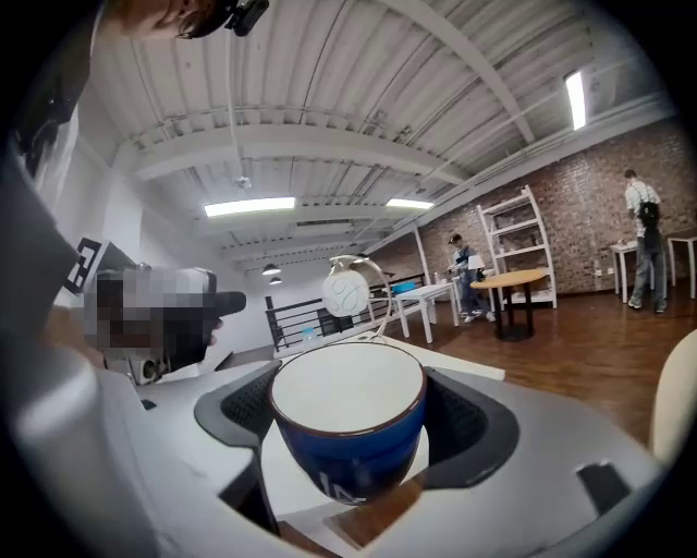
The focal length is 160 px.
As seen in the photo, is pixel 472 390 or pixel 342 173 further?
pixel 342 173

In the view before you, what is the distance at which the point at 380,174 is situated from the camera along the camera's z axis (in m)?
2.757

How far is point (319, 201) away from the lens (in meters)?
3.276

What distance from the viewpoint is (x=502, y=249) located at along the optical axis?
243.2 centimetres

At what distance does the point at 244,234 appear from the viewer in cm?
380.5

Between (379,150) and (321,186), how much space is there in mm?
1351

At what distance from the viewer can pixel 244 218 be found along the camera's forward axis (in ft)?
9.209

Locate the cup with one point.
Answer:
[349, 420]

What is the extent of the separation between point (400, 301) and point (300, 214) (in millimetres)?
2669

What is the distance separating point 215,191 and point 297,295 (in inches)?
170.40

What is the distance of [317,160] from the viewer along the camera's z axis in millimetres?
2098

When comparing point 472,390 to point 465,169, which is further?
point 465,169

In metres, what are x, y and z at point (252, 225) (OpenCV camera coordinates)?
(-1.941, -1.136, 2.870)

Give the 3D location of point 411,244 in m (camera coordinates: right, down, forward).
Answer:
(1.988, -1.245, 5.145)

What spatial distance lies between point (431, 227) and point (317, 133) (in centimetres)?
390.4

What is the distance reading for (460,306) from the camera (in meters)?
3.286

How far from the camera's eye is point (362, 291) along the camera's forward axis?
16.42 inches
